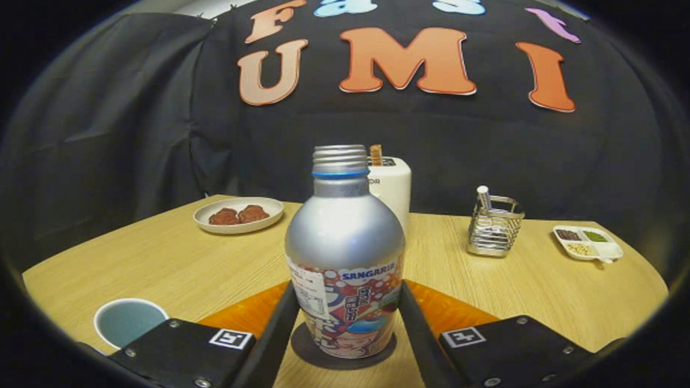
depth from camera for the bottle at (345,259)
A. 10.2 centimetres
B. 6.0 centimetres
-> A
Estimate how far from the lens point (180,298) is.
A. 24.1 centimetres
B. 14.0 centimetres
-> A
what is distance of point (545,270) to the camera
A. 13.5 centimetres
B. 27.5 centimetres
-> B
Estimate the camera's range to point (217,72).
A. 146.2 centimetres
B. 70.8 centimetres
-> B
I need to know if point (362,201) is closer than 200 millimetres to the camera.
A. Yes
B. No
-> A
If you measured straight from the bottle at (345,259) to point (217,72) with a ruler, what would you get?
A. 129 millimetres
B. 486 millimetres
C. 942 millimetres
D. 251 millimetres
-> C
